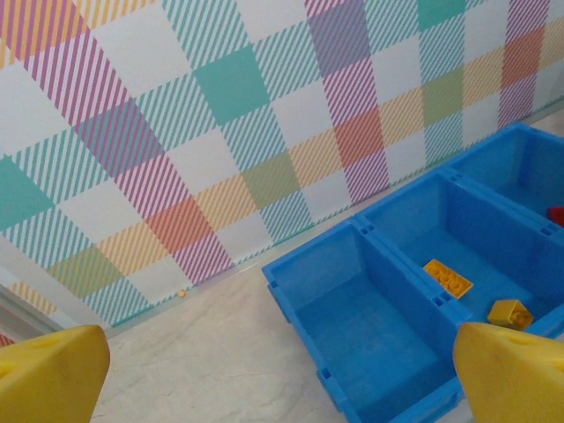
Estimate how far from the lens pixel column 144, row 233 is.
569 mm.
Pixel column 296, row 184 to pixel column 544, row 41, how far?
535 mm.
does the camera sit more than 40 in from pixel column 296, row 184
No.
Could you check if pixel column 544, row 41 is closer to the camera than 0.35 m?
No.
